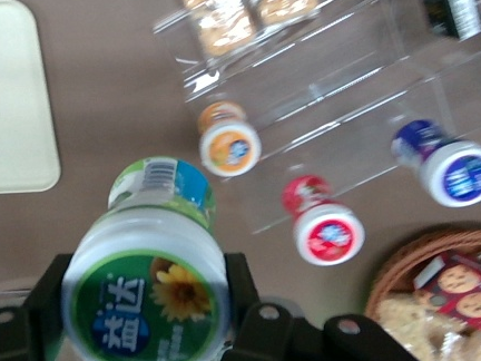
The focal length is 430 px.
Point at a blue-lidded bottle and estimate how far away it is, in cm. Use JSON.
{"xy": [462, 175], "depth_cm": 35.8}
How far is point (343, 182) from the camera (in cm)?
61.6
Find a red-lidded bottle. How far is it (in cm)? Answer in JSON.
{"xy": [329, 232], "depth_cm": 37.6}
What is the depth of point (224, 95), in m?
0.577
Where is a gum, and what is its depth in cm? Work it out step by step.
Pixel: (148, 300)
Endpoints: (62, 286), (224, 261)
Apparent size = √((224 − 62)² + (286 − 261)²) = 164 px
Actual size ≈ 5.1 cm
Depth = focal length × actual size ÷ apparent size = 430 × 5.1 ÷ 164 = 13.4 cm
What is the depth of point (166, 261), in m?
0.132
